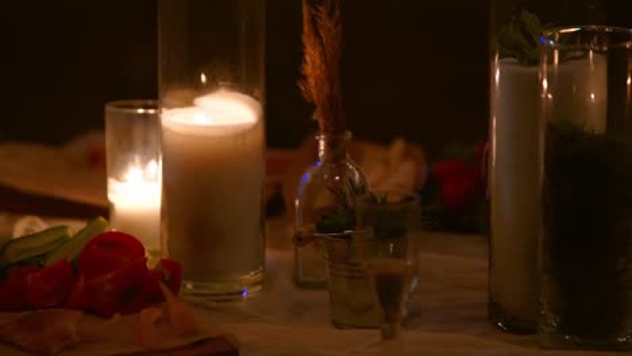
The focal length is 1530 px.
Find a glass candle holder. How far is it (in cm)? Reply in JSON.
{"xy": [134, 170], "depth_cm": 134.5}
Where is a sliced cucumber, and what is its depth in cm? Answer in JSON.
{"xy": [76, 242], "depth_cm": 121.6}
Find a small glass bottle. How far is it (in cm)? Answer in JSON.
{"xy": [324, 206], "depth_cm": 125.2}
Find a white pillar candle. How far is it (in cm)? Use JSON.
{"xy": [516, 189], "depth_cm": 111.1}
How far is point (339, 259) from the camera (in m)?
1.138
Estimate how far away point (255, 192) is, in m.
1.248
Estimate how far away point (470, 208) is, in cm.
142.0
